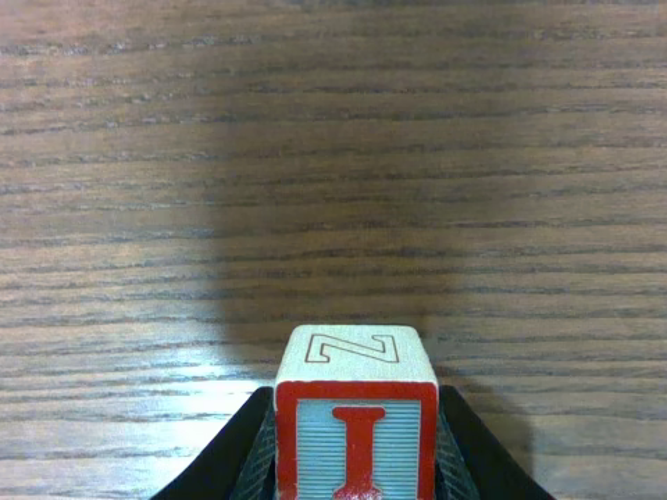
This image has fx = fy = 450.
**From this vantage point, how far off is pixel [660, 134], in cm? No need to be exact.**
10 cm from the camera.

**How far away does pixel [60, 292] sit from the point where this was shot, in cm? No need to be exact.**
Its depth is about 11 cm.

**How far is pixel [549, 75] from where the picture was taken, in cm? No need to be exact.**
10 cm or so.

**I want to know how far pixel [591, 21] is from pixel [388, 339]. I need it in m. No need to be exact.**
Roughly 0.09 m in a straight line.

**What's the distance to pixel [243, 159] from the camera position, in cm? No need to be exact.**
Roughly 11 cm from the viewpoint.

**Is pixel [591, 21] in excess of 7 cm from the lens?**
Yes

